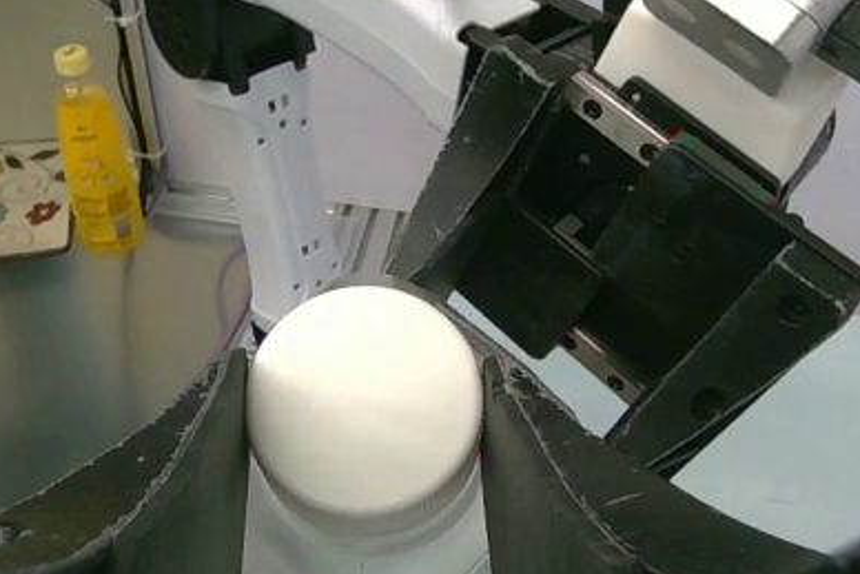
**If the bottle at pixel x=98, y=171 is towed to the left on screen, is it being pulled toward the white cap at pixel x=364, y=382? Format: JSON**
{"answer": "no"}

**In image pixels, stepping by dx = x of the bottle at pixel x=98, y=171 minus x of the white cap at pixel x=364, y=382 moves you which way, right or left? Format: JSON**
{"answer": "left"}

